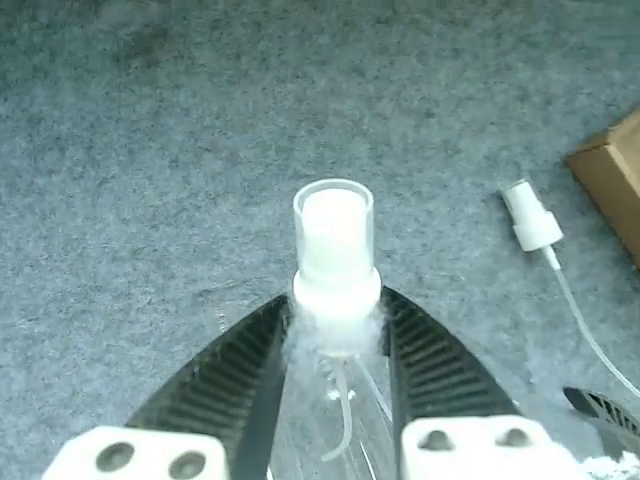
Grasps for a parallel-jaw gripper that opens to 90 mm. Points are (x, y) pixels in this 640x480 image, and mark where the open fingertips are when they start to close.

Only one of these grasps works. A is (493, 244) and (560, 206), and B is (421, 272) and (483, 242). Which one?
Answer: A

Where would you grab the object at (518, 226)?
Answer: [[491, 229], [554, 201]]

